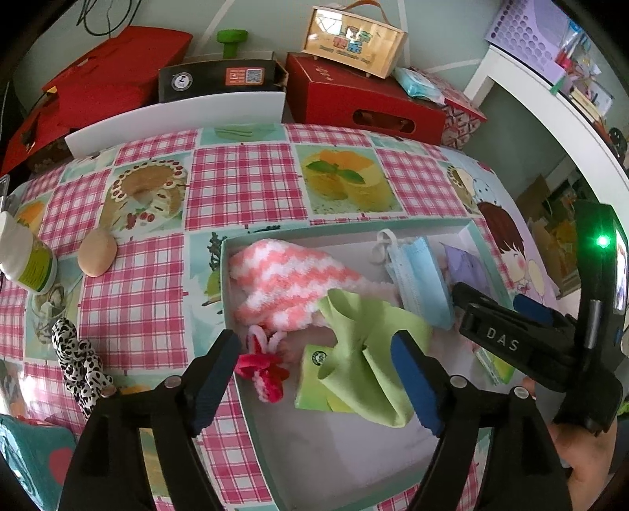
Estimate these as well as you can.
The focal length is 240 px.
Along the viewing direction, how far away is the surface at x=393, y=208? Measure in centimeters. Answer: 26.2 centimeters
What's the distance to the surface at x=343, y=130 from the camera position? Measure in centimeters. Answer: 31.4 centimeters
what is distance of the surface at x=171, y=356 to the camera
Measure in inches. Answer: 6.1 inches
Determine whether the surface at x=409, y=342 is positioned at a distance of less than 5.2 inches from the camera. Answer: yes
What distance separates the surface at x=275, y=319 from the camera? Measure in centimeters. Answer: 15.9 centimeters
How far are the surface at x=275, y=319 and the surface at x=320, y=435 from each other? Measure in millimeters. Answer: 95 millimeters
